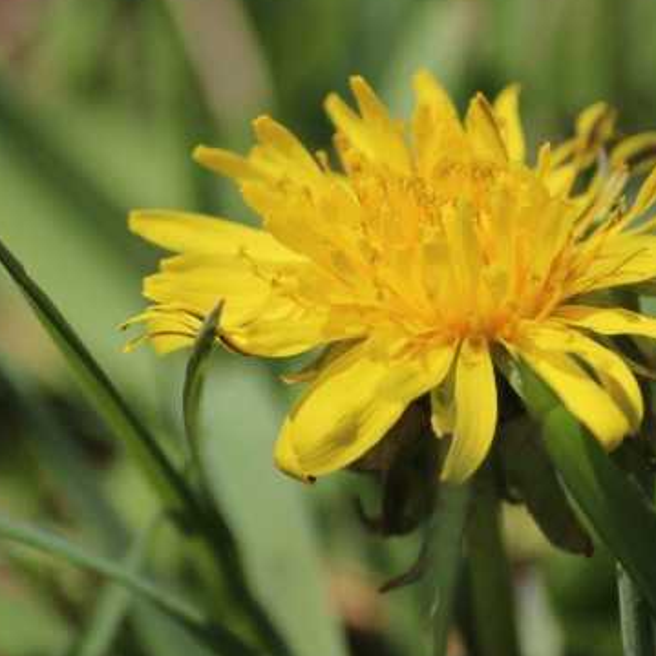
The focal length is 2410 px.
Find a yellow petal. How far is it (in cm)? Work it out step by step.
Position in the image: (357, 404)
Opposite edges: (282, 468), (452, 346)
Span in pixels = √((452 − 282)² + (468 − 346)²) = 209 px
Real span ≈ 1.3 cm
Distance from the camera = focal length × real span / span in pixels = 2410 × 1.3 / 209 = 15.0 cm
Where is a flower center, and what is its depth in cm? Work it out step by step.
Position in the image: (459, 247)
Opposite edges: (351, 231), (567, 262)
Span in pixels = √((567 − 351)² + (262 − 231)²) = 218 px
Real span ≈ 1.4 cm
Distance from the camera = focal length × real span / span in pixels = 2410 × 1.4 / 218 = 15.5 cm
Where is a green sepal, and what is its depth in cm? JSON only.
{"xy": [538, 485], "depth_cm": 15.2}
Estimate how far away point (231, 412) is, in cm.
21.6
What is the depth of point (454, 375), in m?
0.15
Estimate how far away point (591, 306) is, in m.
0.15
